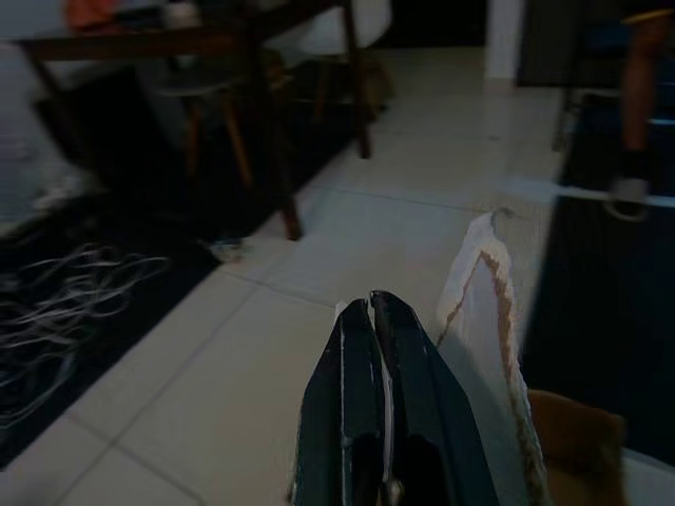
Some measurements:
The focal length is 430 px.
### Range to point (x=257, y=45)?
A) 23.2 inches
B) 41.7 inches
B

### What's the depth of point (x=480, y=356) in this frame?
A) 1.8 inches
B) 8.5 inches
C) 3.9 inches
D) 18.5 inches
C

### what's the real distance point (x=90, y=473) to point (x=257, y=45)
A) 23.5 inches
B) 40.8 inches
B

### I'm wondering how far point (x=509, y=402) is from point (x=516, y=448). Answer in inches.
0.4 inches

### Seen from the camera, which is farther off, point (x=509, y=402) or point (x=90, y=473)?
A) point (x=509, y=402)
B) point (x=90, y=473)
B

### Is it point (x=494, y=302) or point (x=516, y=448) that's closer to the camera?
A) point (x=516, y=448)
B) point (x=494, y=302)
A

